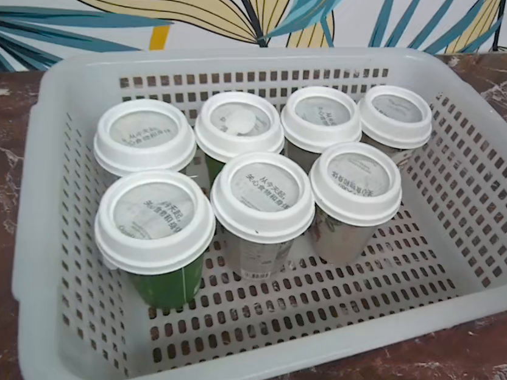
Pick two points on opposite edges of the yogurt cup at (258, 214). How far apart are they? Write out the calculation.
Physical size ≈ 6.2 cm
Edge pixels: (223, 225), (312, 199)
Size in the image = sqrt((312 - 223)^2 + (225 - 199)^2) = 93 px
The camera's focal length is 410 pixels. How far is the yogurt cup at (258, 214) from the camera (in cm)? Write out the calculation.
Distance = focal length * physical size / size in the image = 410 * 6.2 / 93 = 27.3 cm
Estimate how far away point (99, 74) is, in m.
0.316
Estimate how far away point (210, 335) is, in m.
0.298
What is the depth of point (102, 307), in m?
0.248
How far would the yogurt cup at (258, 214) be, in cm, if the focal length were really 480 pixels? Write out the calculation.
Distance = focal length * physical size / size in the image = 480 * 6.2 / 93 = 32.0 cm
